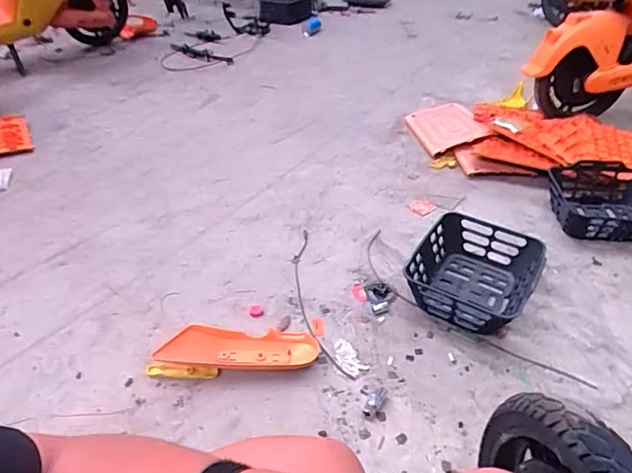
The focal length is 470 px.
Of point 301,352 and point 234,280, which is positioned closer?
point 301,352

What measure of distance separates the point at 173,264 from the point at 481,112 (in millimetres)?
1614

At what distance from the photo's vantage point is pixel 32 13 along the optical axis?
2025mm

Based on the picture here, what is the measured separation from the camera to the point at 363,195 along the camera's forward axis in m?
1.620

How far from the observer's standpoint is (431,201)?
162.4 centimetres

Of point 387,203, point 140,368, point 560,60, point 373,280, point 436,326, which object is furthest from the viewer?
point 560,60

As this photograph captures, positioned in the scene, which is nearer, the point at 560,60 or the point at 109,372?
the point at 109,372

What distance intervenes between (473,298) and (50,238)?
118.2cm

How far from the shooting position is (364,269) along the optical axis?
132.6 centimetres

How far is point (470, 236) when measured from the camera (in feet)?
4.430

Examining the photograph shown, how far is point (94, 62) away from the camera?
6.832 ft

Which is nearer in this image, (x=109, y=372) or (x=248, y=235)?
(x=109, y=372)

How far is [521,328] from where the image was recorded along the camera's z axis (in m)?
1.164

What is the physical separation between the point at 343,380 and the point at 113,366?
1.634 feet

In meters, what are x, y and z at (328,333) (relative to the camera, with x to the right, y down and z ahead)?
(0.030, 0.232, 1.135)

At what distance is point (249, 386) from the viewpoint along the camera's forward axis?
1021 millimetres

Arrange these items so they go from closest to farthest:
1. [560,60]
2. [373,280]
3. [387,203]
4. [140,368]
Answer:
[140,368] < [373,280] < [387,203] < [560,60]

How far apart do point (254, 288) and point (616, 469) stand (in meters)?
0.890

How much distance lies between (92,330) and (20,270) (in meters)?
0.314

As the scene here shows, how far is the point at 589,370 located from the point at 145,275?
1.108 meters

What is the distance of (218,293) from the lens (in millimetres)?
1217

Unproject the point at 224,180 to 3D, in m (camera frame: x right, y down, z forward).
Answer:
(-0.305, -0.187, 1.585)

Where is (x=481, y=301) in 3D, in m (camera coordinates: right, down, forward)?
(0.436, 0.170, 1.248)
